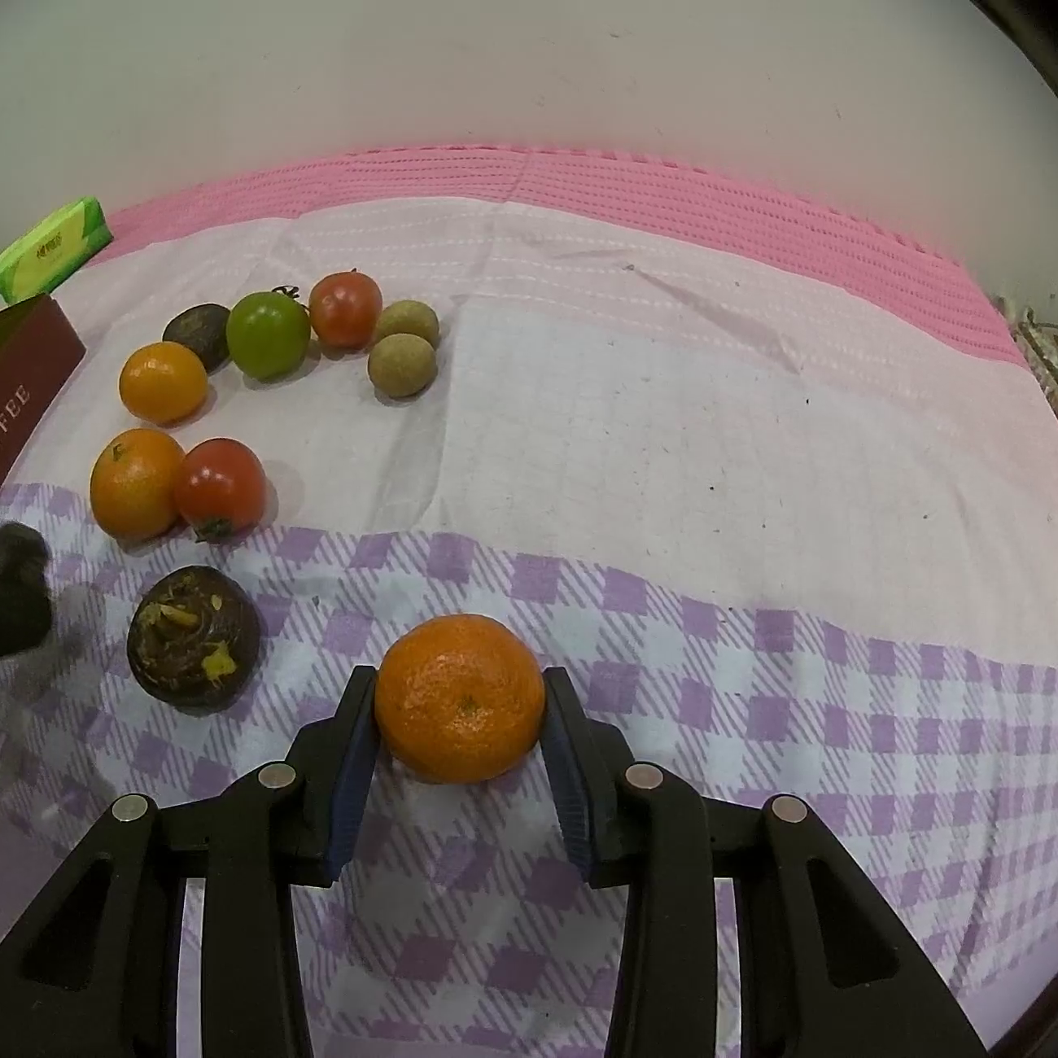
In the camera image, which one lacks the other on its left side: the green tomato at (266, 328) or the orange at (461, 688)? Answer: The green tomato.
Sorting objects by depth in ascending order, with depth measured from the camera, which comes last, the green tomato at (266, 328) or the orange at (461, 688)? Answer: The green tomato.
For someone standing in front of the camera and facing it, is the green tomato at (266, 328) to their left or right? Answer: Right.
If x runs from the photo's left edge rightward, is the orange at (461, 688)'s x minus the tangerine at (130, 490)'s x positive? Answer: Yes.
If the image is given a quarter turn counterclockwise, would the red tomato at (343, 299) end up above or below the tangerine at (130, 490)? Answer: Above.
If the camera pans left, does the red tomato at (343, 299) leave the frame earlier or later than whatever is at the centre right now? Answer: Later.
